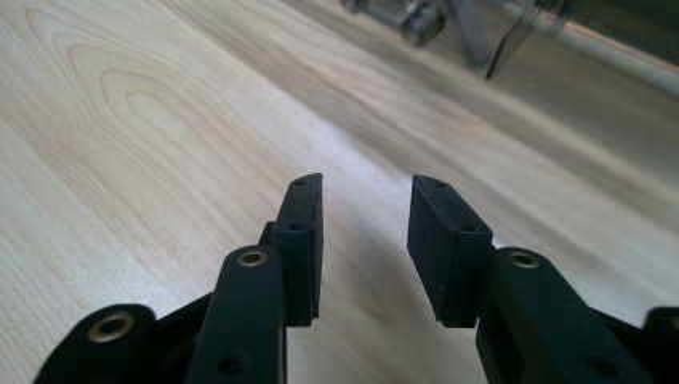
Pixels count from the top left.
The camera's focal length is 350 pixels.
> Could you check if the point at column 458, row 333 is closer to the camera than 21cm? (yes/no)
yes
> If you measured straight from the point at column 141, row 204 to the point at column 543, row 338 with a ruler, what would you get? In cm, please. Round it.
14cm
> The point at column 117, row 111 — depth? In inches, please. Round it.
6in
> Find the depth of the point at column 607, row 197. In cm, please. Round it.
13cm
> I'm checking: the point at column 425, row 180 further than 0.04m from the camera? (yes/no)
yes
